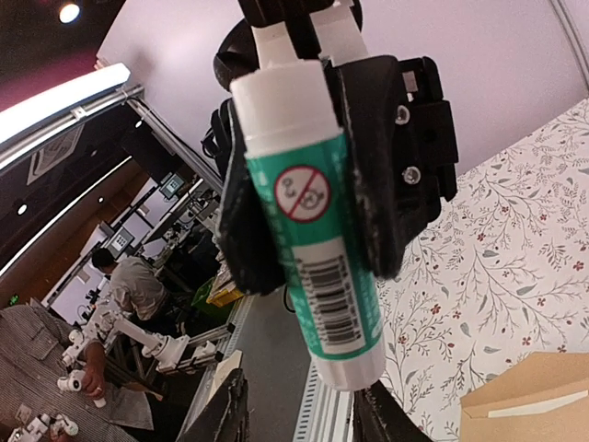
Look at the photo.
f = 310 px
Moving the envelope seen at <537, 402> away from the photo's centre by pushing: which side is the pusher on, left or right?
left
If a visual-servo error is the white cap seen at <282, 101>'s pixel position minus the envelope's, does the x part of that error point left or right?
left
Pulled directly away from the camera, would the white cap seen at <282, 101> lead the way ahead of the envelope?
no
With only the camera's flash as light, would the envelope receive more flash light than the white cap seen at <282, 101>?
no
